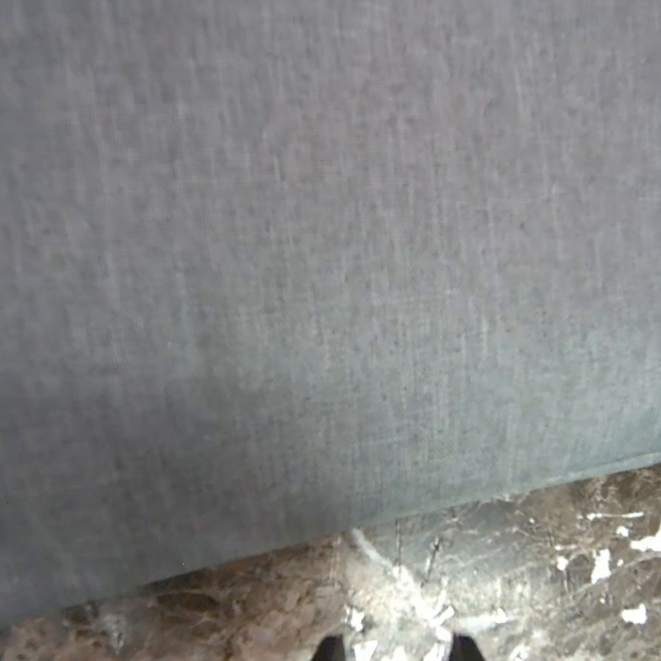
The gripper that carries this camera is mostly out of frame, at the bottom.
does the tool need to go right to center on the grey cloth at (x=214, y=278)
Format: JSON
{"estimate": false}
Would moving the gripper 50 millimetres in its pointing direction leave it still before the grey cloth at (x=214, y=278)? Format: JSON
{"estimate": false}
